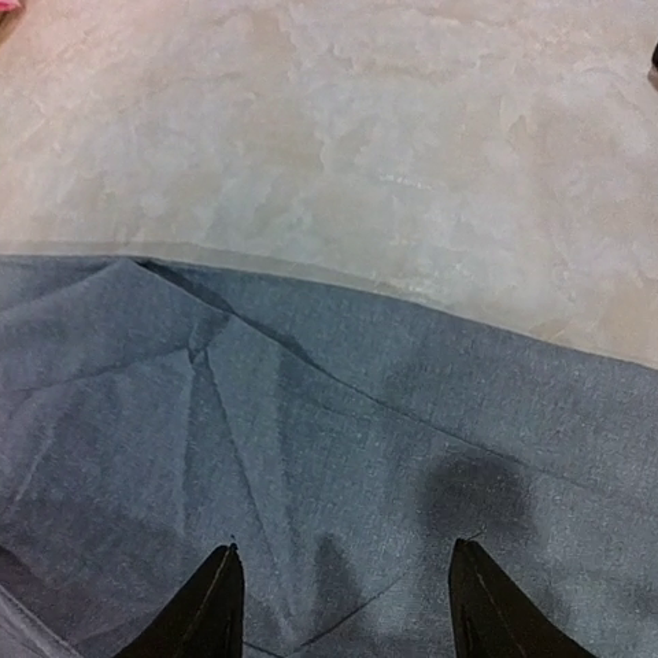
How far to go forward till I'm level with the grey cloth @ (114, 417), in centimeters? Approx. 9.0 cm.
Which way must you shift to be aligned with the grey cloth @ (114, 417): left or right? Going by the photo, left.
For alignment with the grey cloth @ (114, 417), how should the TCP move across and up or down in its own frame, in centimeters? It's 10.0 cm left and 2.7 cm down.
